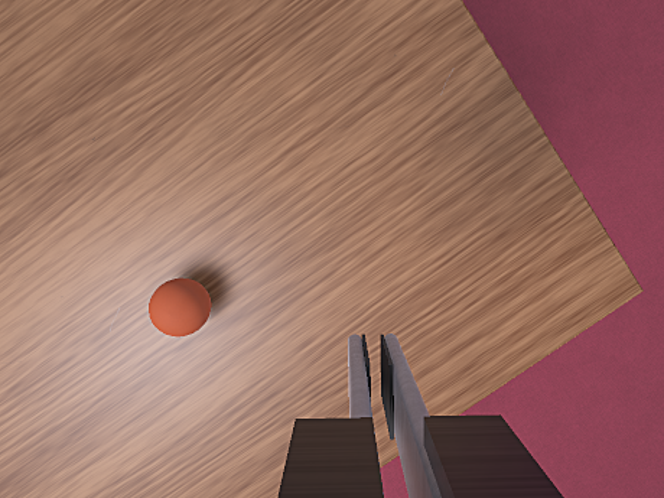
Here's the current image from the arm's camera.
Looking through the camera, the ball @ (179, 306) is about 10.1 in away.
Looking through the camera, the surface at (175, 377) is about 11.9 in away.
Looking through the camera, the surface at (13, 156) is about 11.2 in away.
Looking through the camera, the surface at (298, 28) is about 10.7 in away.
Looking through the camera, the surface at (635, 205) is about 41.5 in away.
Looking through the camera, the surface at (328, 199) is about 11.3 in away.
